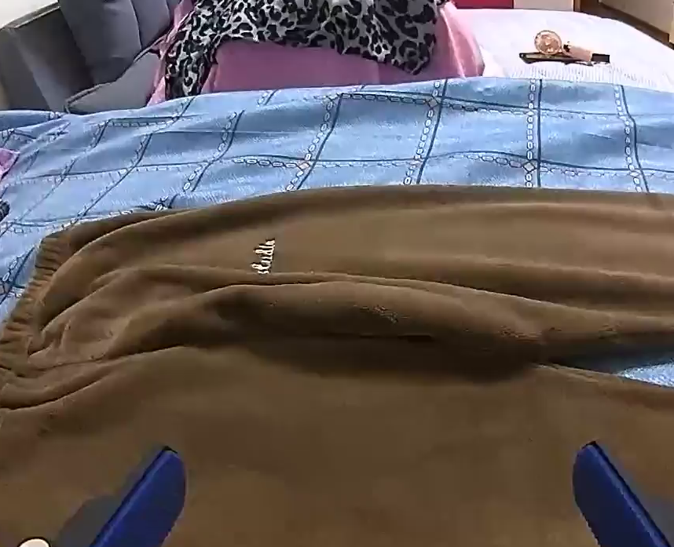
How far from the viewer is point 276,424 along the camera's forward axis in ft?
0.907

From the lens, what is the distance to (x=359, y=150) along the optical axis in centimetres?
56.6

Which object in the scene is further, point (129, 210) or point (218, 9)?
point (218, 9)

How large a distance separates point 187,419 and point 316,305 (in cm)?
11.1

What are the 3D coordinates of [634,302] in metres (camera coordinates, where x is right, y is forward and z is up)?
(0.219, 0.309, -0.018)

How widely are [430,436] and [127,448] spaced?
0.187 metres

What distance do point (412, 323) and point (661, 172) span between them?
40.6cm

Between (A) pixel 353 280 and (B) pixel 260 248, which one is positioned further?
(B) pixel 260 248

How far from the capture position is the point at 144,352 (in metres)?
0.333

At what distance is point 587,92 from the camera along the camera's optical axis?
589mm

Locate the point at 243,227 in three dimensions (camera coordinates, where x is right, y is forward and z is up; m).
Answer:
(-0.088, 0.449, 0.044)

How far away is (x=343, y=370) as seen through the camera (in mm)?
301

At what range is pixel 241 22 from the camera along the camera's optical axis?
967 mm

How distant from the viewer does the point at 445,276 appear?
35.5 cm

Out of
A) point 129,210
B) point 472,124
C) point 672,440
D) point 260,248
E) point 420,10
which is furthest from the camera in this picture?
point 420,10

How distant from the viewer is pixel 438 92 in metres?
0.604

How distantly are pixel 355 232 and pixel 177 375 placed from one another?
0.197 meters

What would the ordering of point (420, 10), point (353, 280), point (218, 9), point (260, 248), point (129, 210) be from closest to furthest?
point (353, 280) → point (260, 248) → point (129, 210) → point (420, 10) → point (218, 9)

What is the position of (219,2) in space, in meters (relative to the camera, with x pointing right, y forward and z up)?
(-0.343, 1.186, 0.765)

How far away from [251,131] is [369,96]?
0.532 feet

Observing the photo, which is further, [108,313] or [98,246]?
[98,246]

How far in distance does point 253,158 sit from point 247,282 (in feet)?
0.846

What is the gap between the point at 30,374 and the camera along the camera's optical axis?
0.327 m
